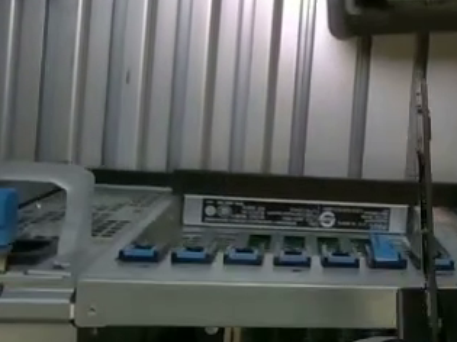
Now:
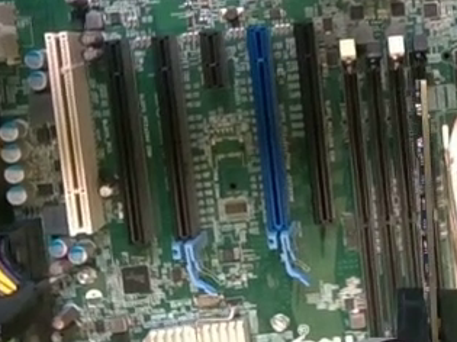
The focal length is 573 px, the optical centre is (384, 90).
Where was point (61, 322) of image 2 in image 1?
out of view
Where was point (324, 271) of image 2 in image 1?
out of view
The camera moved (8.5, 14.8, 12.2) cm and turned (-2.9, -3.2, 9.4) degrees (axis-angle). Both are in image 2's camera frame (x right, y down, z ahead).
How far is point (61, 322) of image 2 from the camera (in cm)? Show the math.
Same point in image 1: out of view, so can't triangulate
Estimated depth ≈ 24.3 cm
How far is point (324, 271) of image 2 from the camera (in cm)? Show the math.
Same point in image 1: out of view, so can't triangulate
Estimated depth ≈ 26.4 cm
